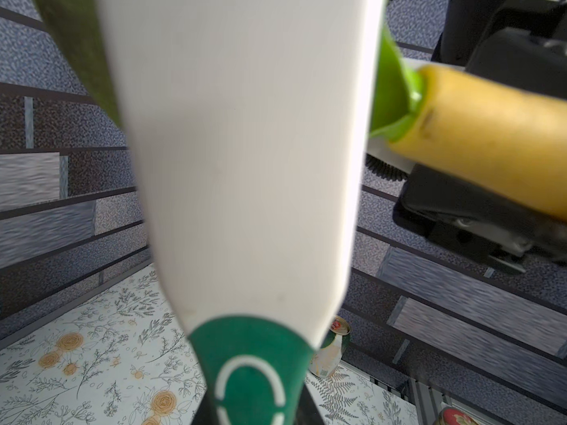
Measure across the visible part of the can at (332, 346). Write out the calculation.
True size ~ 12.3 cm
Edge pixels: (317, 375), (347, 321)
Size in pixels = sqrt((347 - 317)**2 + (375 - 321)**2) = 62 px
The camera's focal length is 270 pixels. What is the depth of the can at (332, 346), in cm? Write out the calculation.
Depth = focal length * true size / size in pixels = 270 * 12.3 / 62 = 53.6 cm
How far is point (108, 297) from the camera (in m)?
0.602
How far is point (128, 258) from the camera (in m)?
0.724
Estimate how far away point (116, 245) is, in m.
0.669
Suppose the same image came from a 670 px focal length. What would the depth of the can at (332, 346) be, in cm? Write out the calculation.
Depth = focal length * true size / size in pixels = 670 * 12.3 / 62 = 132.9 cm
